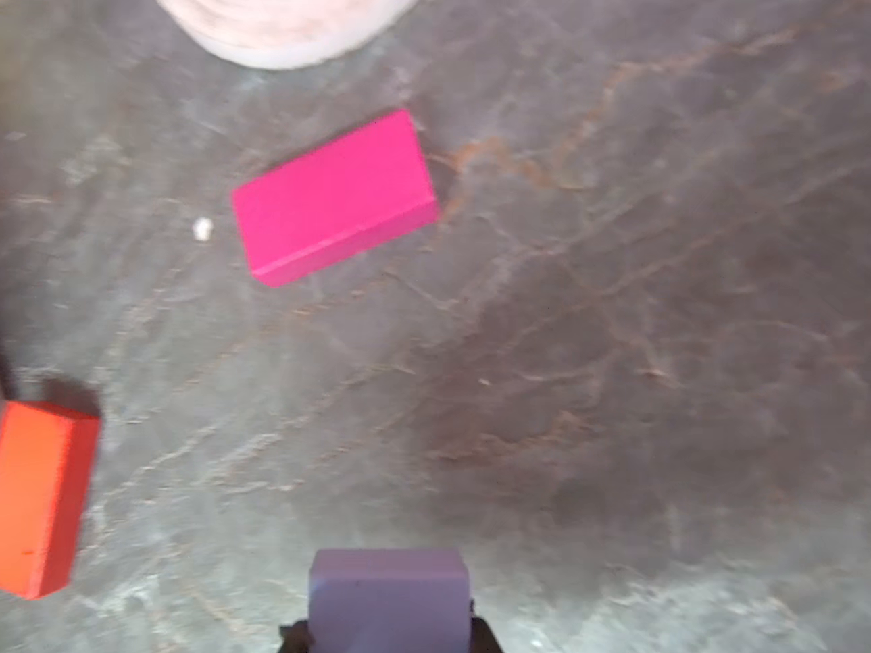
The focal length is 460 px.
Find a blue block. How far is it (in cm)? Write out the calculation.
Location: (386, 599)
Edge pixels: (313, 642), (469, 642)
Size in the image = 469 − 313 = 156 px
Physical size ≈ 2.9 cm
Distance = focal length × physical size ÷ size in the image = 460 × 2.9 ÷ 156 = 8.6 cm
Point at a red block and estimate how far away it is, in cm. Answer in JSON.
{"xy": [39, 481], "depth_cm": 15.7}
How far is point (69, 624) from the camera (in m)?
0.169
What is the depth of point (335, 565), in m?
0.088
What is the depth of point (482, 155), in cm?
14.2
